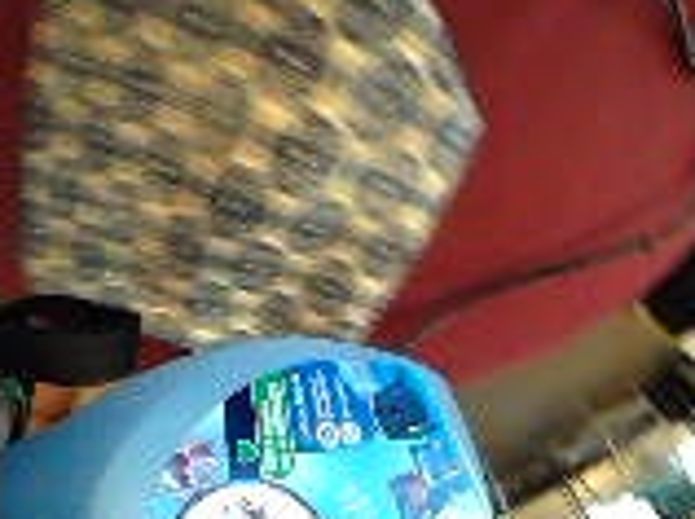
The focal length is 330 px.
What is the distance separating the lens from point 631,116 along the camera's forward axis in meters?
0.164

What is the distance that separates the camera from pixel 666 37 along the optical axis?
130 mm

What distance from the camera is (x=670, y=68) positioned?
14.2 cm

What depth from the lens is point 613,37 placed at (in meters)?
0.135

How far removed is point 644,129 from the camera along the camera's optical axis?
0.556 ft

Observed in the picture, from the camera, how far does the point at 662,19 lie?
0.123 meters

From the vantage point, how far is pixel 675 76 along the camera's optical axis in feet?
0.477

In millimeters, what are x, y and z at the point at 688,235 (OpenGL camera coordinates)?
(337, 21, -223)

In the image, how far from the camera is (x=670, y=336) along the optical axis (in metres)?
0.590

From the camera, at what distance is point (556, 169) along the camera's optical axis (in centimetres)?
18.3
